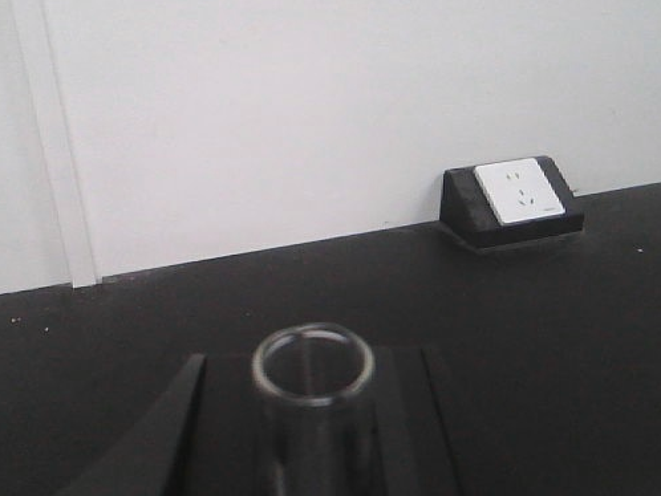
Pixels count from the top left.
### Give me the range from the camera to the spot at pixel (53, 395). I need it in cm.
54.3 cm.

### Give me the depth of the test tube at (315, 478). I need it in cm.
9.0 cm.

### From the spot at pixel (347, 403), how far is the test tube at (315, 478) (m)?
0.011 m.

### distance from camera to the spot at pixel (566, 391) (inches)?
21.7 in.

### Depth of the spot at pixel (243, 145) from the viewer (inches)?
28.0 in.

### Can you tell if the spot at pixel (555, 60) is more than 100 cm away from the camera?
No.

